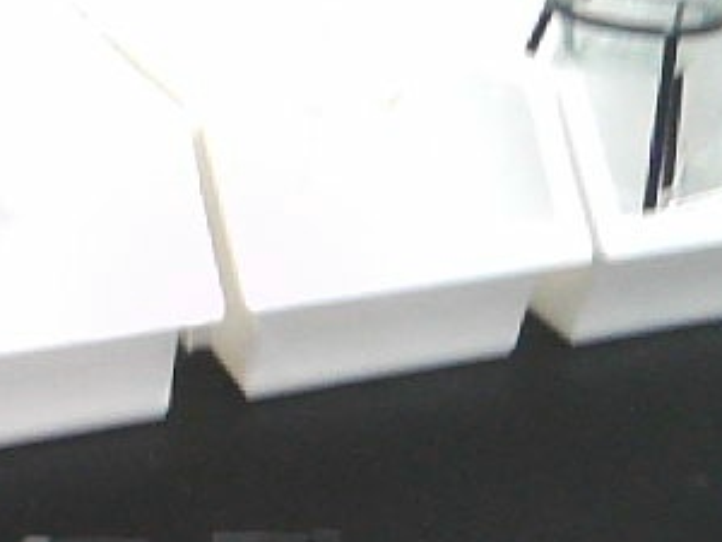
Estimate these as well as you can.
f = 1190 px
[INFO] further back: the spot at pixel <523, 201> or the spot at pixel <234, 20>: The spot at pixel <234, 20>
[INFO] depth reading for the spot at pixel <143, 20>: 59.8 centimetres
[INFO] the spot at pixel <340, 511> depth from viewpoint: 41.7 centimetres
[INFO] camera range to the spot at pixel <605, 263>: 52.3 centimetres
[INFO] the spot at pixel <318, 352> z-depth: 47.7 centimetres
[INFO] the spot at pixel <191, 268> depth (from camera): 42.3 centimetres
